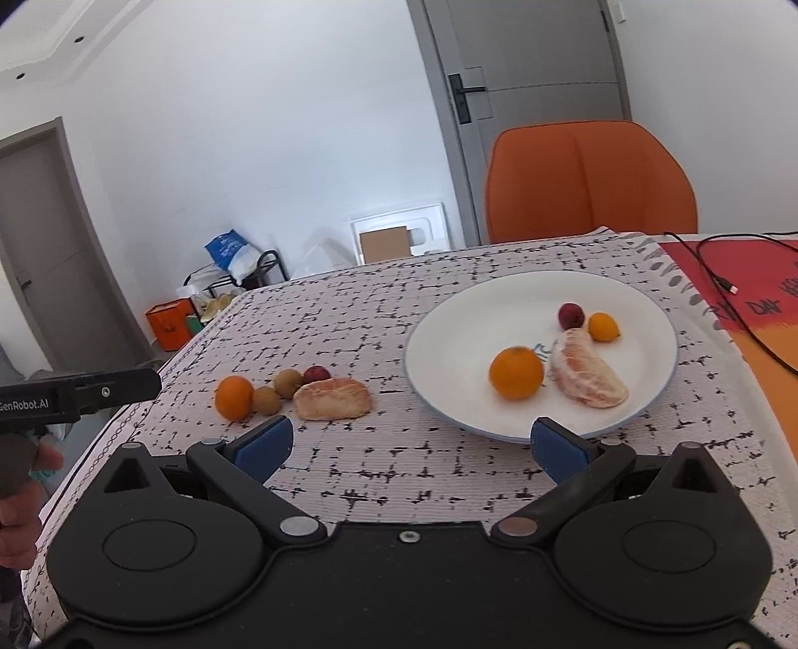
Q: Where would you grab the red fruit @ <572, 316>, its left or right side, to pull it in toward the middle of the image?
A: left
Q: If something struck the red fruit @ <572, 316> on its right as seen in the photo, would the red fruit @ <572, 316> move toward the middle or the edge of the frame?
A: the middle
